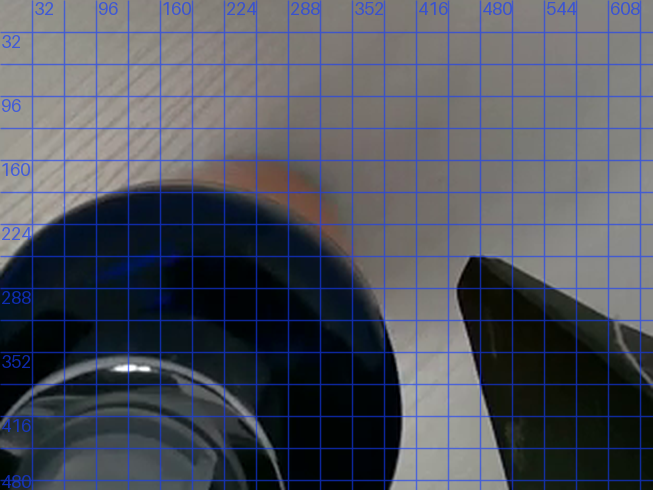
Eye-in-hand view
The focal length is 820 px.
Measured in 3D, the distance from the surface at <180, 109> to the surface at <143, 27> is 2.5cm.
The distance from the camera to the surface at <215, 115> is 22.0cm.
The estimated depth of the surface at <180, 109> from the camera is 21.9cm.
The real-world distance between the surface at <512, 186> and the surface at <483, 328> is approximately 8.4cm.
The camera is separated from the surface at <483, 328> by 15.0cm.
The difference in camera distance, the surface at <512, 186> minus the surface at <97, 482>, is 15.0cm.
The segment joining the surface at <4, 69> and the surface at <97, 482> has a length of 17.2cm.
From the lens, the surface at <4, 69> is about 21.6cm away.
